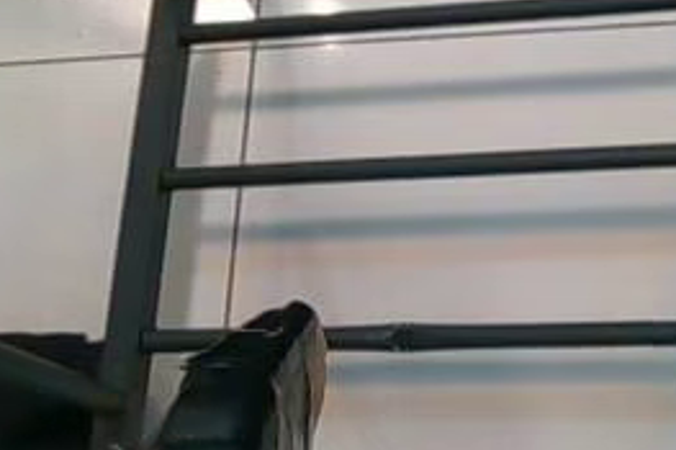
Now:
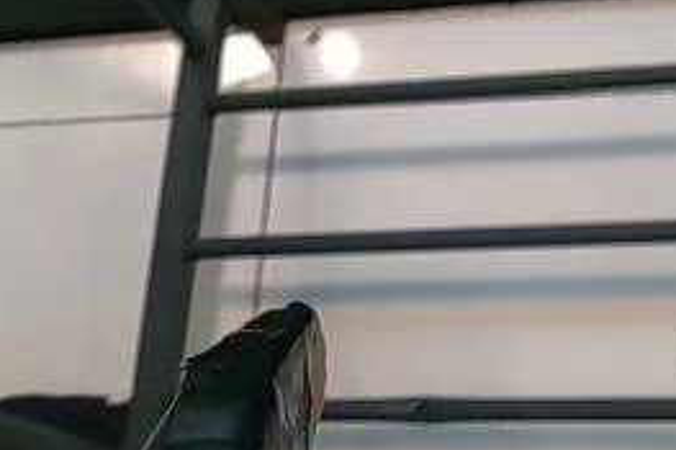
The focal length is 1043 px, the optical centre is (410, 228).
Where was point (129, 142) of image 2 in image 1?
[105, 79]
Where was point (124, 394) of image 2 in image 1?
[101, 331]
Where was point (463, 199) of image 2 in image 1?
[444, 133]
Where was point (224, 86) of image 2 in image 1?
[200, 19]
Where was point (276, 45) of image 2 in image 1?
out of view
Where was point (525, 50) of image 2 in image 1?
out of view
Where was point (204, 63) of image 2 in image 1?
out of view
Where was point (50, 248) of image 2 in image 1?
[27, 188]
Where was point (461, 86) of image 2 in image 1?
[441, 13]
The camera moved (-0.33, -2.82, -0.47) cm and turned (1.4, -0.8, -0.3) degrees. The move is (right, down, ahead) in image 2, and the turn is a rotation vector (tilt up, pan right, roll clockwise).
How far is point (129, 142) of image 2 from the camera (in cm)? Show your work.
Same point in image 1: (105, 79)
Lens distortion: small
With the camera's turn undone = (105, 79) rotated by (-1.4, 0.8, 0.3) degrees = (122, 104)
Parallax in y = 104 − 142 = -38 px
Pixels from centre = 104 − 228 = -124 px
Depth = (focal length × move down − pixels from centre × move ahead) / parallax = (1043 × (-2.82) − (-124) × (-0.47)) / (-38) = (-2941.26 − 58.28) / (-38) = -2999.54 / (-38) = 78.9 cm
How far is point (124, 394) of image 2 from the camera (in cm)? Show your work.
Same point in image 1: (101, 331)
Lens distortion: small
With the camera's turn undone = (101, 331) rotated by (-1.4, 0.8, 0.3) degrees = (115, 355)
Parallax in y = 355 − 394 = -39 px
Pixels from centre = 355 − 228 = 127 px
Depth = (focal length × move down − pixels from centre × move ahead) / parallax = (1043 × (-2.82) − 127 × (-0.47)) / (-39) = (-2941.26 − (-59.69)) / (-39) = -2881.57 / (-39) = 73.9 cm
